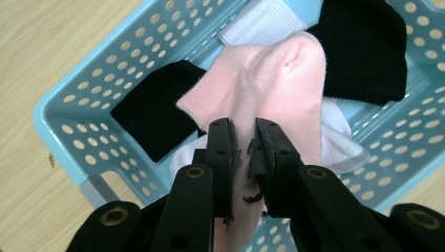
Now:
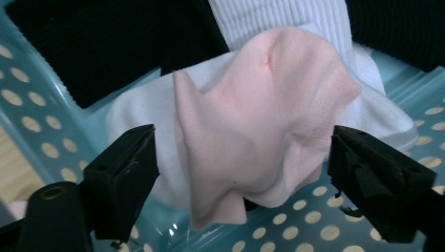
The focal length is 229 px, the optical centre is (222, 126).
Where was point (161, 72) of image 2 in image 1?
[198, 134]
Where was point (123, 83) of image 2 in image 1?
[176, 144]
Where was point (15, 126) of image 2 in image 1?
[129, 180]
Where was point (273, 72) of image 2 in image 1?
hidden
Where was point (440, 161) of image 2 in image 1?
[375, 174]
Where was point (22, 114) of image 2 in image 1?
[130, 173]
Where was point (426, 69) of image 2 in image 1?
[379, 104]
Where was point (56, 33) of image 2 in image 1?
[136, 121]
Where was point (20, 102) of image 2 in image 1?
[128, 166]
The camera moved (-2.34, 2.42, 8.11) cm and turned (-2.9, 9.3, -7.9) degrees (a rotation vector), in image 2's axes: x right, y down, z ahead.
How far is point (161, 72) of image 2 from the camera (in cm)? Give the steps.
Same point in image 1: (198, 134)
Lens distortion: small
With the camera's turn undone = (198, 134) rotated by (2.9, -9.3, 7.9) degrees = (159, 116)
Parallax in y = 116 - 72 = 44 px
Pixels from centre = 116 - 126 = -10 px
Depth = (focal length · move down - pixels from centre · move ahead) / parallax = (229 · 2.42 - (-10) · 8.11) / 44 = (554.18 - (-81.1)) / 44 = 635.28 / 44 = 14.4 cm
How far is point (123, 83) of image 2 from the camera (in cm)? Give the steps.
Same point in image 1: (176, 144)
Lens distortion: small
With the camera's turn undone = (176, 144) rotated by (2.9, -9.3, 7.9) degrees = (135, 124)
Parallax in y = 124 - 83 = 41 px
Pixels from centre = 124 - 126 = -2 px
Depth = (focal length · move down - pixels from centre · move ahead) / parallax = (229 · 2.42 - (-2) · 8.11) / 41 = (554.18 - (-16.22)) / 41 = 570.4 / 41 = 13.9 cm
